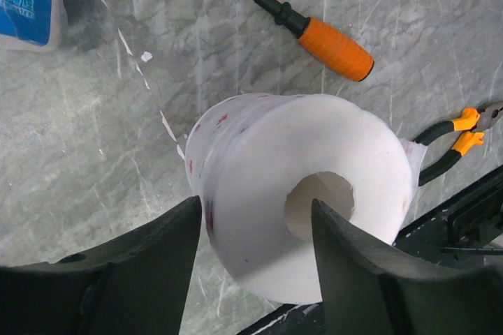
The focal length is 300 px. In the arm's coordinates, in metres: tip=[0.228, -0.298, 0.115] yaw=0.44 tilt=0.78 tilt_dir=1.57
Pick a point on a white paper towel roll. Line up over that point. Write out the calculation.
White paper towel roll: at (284, 150)
Spot straight below the gripper: (255, 204)
Error right in the image ≈ 0.008 m
Error up in the image ≈ 0.028 m
Image right, in the arm's axes = (cos(yaw), sin(yaw)) = (cos(0.44), sin(0.44)) = (0.905, 0.426)
Image up, in the arm's axes = (-sin(yaw), cos(yaw)) = (-0.426, 0.905)
Move = error right * image right + error up * image up = 0.008 * (0.905, 0.426) + 0.028 * (-0.426, 0.905) = (-0.005, 0.029) m
Goal = tip + move = (0.228, -0.298) + (-0.005, 0.029) = (0.223, -0.269) m
Length of the move = sqrt((-0.005)^2 + 0.029^2) = 0.029 m
Lined up to begin with (within 0.02 m)? 0.029 >= 0.02, so no
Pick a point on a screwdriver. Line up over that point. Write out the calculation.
Screwdriver: at (325, 42)
Spot straight below the gripper: (255, 204)
Error right in the image ≈ 0.081 m
Error up in the image ≈ 0.095 m
Image right, in the arm's axes = (cos(yaw), sin(yaw)) = (cos(0.44), sin(0.44)) = (0.905, 0.426)
Image up, in the arm's axes = (-sin(yaw), cos(yaw)) = (-0.426, 0.905)
Move = error right * image right + error up * image up = 0.081 * (0.905, 0.426) + 0.095 * (-0.426, 0.905) = (0.033, 0.120) m
Goal = tip + move = (0.228, -0.298) + (0.033, 0.120) = (0.261, -0.178) m
Length of the move = sqrt(0.033^2 + 0.120^2) = 0.124 m
Lined up to begin with (within 0.02 m)? 0.124 >= 0.02, so no
